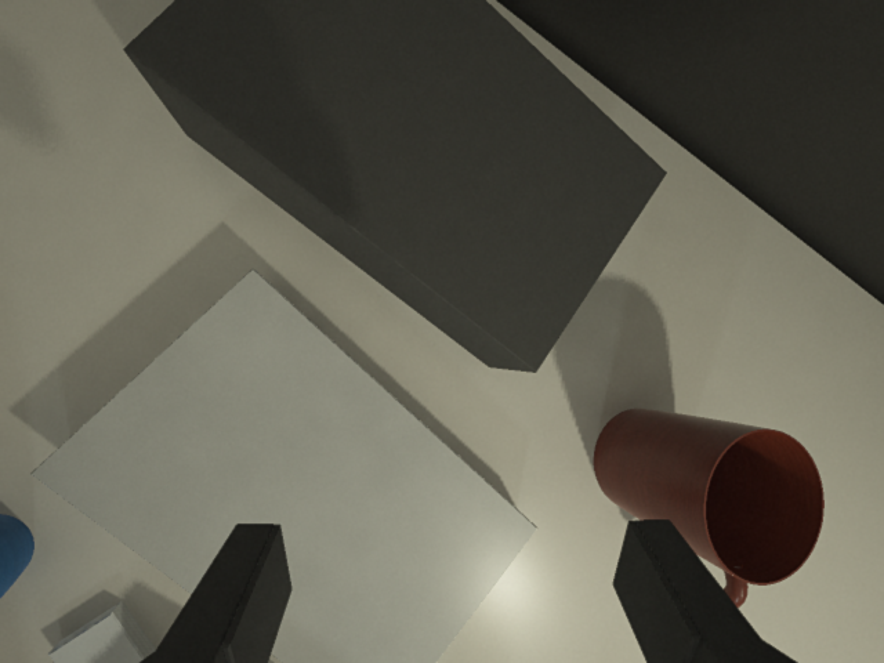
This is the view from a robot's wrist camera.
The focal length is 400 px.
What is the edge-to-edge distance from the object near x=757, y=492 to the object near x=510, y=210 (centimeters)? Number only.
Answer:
9.5
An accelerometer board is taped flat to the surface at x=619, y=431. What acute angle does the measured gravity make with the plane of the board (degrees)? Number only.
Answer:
2
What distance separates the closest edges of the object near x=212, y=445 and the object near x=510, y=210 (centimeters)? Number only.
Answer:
4.0
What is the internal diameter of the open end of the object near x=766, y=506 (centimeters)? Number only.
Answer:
7.6
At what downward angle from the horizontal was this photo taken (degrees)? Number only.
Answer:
76
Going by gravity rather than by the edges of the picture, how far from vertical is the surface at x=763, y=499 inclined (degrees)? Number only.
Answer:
1
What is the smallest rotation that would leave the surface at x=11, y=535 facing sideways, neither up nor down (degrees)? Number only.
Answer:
13
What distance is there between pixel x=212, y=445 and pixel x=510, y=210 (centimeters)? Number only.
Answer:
19.4
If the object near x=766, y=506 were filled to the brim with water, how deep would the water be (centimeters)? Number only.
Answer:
9.0
